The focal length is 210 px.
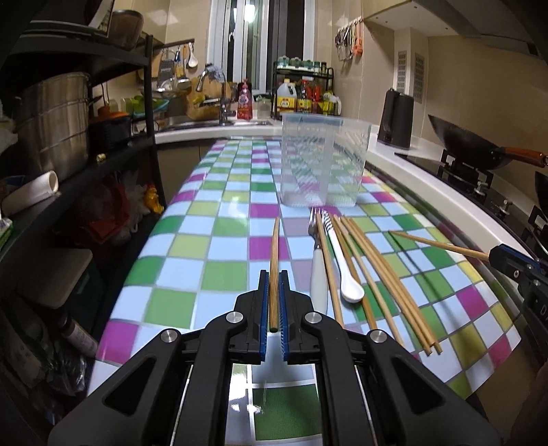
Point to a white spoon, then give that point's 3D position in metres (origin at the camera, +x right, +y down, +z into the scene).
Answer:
[344,271], at (0.077, 0.053, 0.220)

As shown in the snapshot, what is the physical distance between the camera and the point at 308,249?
0.867ft

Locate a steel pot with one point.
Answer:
(51, 127)

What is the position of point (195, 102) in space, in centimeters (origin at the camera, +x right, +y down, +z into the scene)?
(-46.0, -70.2, 102.3)

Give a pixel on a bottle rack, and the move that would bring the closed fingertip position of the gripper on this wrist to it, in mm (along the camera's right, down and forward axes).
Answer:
(303,93), offset (184, -862, 1022)

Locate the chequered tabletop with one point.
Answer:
[205, 268]

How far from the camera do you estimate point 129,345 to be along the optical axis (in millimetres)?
129

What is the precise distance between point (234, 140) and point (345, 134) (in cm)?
59.5

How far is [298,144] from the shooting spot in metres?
0.308

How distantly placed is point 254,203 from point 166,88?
50.48 inches

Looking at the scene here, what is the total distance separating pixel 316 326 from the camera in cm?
7.3

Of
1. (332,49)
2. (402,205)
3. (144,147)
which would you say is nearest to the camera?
(402,205)

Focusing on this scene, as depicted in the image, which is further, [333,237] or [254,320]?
[333,237]

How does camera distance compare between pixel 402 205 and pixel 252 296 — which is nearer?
pixel 252 296

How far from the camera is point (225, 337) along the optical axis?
6.8cm

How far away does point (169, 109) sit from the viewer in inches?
45.15

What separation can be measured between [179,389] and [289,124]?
0.317 m

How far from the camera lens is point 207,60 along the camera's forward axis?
1.084 meters

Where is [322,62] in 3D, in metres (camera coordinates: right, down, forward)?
(0.326, -1.082, 1.092)

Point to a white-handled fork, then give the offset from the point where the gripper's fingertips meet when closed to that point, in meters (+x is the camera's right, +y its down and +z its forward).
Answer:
[317, 271], offset (0.046, 0.016, 0.086)

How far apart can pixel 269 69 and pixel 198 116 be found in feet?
2.029

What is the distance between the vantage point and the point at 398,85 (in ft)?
2.730

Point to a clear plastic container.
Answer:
[322, 161]
